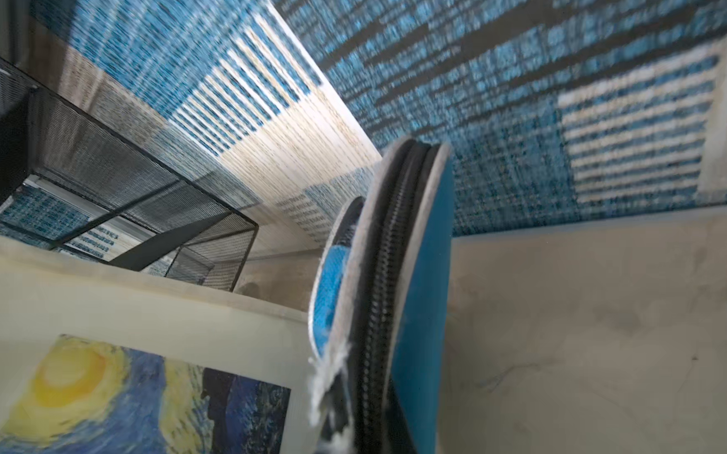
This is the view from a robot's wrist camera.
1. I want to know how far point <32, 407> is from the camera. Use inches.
5.1 inches
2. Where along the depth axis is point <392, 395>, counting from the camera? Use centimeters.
7.8 centimeters
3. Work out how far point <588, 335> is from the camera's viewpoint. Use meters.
0.189 meters
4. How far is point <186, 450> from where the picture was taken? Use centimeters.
15.9 centimeters
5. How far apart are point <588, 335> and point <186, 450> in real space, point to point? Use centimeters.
26.0 centimeters
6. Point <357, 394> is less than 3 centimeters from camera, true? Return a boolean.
False
